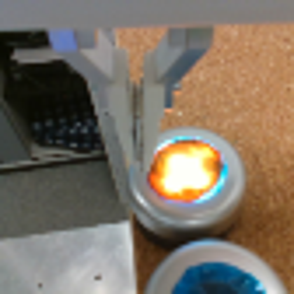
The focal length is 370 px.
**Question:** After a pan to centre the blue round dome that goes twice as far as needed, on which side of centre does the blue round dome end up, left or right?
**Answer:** left

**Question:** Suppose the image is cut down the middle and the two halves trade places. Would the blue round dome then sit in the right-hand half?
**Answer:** no

